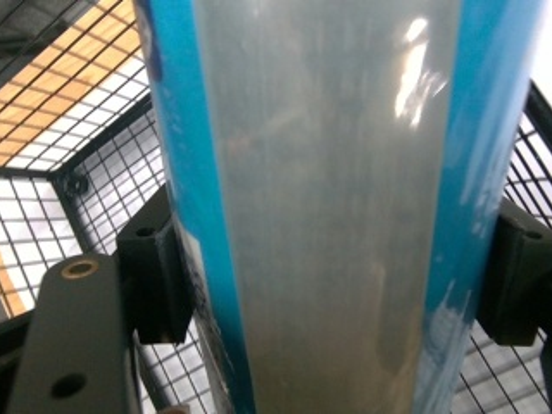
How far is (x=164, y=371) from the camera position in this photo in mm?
222

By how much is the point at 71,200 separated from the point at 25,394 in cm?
21.5

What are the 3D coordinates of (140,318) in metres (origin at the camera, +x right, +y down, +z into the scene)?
(-0.029, 0.024, 0.083)

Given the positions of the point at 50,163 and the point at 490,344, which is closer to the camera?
the point at 490,344

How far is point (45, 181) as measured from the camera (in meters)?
0.241

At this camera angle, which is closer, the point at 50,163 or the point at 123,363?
the point at 123,363

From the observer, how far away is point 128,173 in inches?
9.07

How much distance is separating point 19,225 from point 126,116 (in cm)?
9.6

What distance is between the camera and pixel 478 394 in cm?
16.5

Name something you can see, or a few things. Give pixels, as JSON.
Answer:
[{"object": "can", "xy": [330, 207]}]

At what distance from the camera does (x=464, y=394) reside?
16.7cm

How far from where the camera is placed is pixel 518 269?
7.3 centimetres

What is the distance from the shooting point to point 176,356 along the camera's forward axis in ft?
0.721

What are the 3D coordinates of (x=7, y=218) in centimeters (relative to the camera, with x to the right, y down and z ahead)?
(-16.4, 0.7, 23.9)

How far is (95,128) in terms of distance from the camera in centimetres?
23.0

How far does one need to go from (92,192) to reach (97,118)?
4.5 cm

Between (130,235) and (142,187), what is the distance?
0.522ft

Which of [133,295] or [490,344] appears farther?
[490,344]
